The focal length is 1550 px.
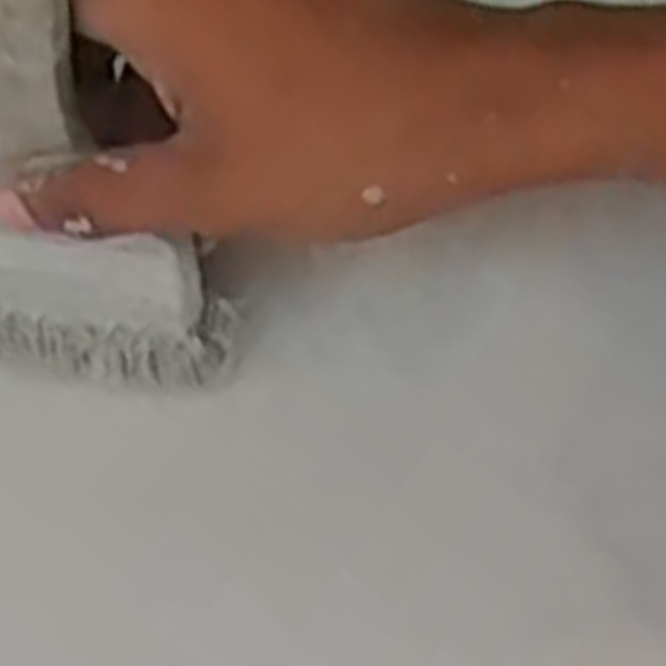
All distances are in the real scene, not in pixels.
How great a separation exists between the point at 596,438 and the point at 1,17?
8.44 inches

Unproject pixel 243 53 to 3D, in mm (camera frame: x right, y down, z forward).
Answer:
(-19, -61, 345)

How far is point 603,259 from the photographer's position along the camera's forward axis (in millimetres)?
450

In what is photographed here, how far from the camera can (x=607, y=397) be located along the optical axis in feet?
1.52

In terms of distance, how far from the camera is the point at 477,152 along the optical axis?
34.7 cm

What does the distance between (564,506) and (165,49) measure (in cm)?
19.6

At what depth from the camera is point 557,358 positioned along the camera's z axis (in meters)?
0.46

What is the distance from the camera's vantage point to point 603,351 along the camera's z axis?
18.14 inches

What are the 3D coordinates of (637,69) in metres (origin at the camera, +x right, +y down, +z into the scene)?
(0.066, -0.057, 0.333)

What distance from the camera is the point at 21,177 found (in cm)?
38.0

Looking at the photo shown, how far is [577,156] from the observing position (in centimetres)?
34.5

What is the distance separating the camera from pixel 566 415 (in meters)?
0.46

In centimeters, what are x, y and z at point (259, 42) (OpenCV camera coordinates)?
(-1.6, -6.4, 34.4)

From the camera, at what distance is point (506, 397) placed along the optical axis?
0.47 metres
